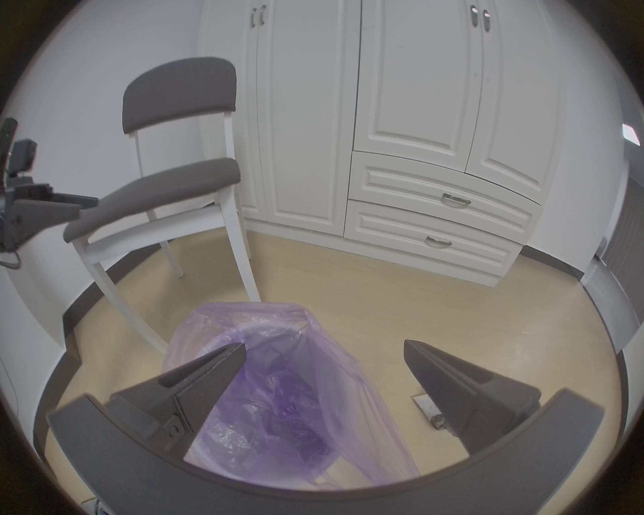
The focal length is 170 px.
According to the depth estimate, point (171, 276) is 63.8 cm from the camera.
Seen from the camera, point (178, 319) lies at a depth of 48.2 cm.
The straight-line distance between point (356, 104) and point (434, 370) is 68.6 cm.
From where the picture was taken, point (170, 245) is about 83.5 cm away.
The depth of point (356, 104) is 45.5 cm.
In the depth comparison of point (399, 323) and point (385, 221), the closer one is point (399, 323).
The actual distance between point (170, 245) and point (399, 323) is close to 123.9 cm.
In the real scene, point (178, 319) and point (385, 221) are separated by 86.1 cm, point to point.
